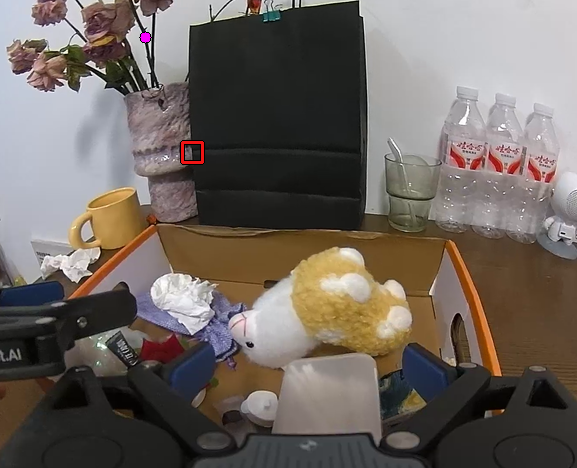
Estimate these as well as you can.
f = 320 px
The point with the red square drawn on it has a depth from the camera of 18.6 inches.
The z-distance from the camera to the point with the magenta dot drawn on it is 14.8 inches.
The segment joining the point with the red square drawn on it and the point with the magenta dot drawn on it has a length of 8.1 inches.
